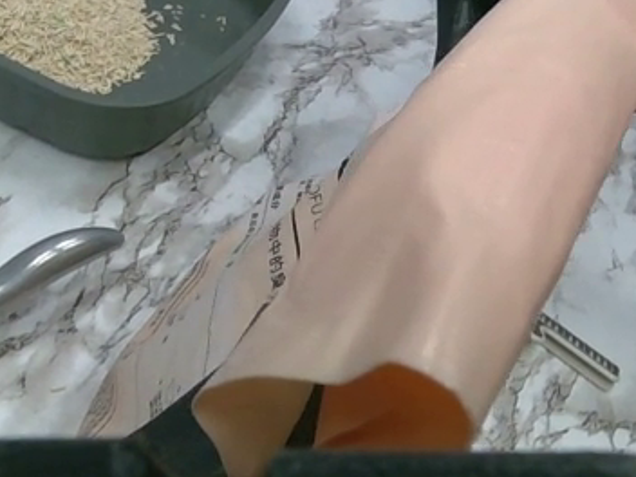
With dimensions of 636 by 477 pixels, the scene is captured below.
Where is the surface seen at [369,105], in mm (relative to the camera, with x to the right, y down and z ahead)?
(40, -102, 546)

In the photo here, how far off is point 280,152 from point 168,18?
0.148 metres

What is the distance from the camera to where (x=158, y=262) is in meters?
0.396

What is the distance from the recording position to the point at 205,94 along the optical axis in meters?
0.442

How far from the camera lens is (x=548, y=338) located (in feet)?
1.461

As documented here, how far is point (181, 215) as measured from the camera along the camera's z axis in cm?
42.1

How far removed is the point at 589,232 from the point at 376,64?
0.708ft

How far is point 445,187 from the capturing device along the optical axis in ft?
0.236

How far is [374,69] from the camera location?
579 millimetres

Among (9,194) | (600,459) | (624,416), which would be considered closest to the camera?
(600,459)

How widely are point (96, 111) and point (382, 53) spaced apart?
295 mm

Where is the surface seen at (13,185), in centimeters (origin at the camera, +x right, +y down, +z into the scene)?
(-17.2, -3.0, 39.9)

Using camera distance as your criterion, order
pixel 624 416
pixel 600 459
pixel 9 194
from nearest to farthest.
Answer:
pixel 600 459, pixel 9 194, pixel 624 416

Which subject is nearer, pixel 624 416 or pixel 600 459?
pixel 600 459

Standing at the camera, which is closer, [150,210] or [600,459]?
[600,459]

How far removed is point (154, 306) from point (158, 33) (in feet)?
0.777

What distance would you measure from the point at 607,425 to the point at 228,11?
404 millimetres

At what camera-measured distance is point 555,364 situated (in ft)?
1.431

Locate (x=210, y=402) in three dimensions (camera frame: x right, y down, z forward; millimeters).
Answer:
(-14, 21, 93)

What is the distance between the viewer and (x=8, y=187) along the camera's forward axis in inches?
15.64

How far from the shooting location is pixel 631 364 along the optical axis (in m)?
0.458
